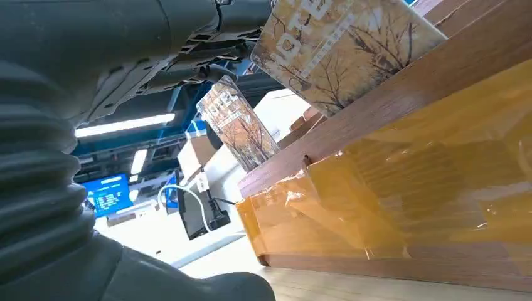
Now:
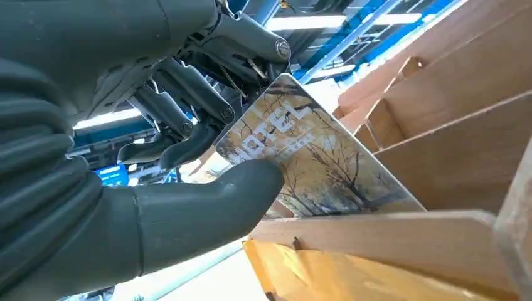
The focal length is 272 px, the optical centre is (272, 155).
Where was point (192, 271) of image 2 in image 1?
[184, 259]
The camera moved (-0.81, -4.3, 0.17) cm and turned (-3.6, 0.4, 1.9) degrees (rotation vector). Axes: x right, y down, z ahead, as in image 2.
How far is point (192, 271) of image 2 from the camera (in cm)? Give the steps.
In image 1: (184, 259)
Lens distortion: small
Without the rotation = (184, 259) rotated by (3.6, -0.4, -1.9) degrees = (187, 243)
Shift in y = 243 - 271 = -28 px
Pixels from centre = 243 - 155 = 88 px
Depth = (focal length * move down - pixels from centre * move ahead) / shift = (272 * (-4.3) - 88 * 0.17) / (-28) = (-1169.6 - 14.96) / (-28) = -1184.56 / (-28) = 42.3 cm
